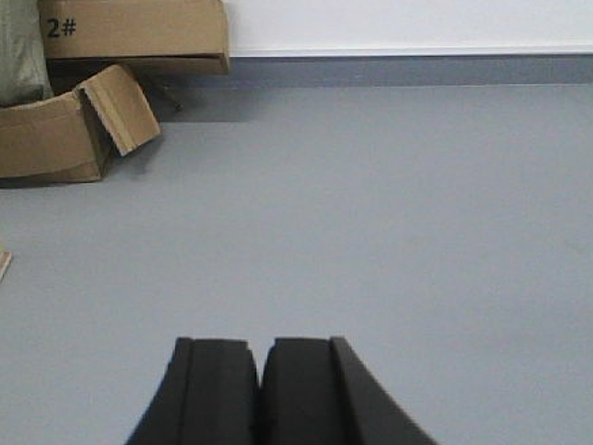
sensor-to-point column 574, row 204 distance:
1.75 m.
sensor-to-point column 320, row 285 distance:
1.49 m.
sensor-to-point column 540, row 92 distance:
2.24 m.
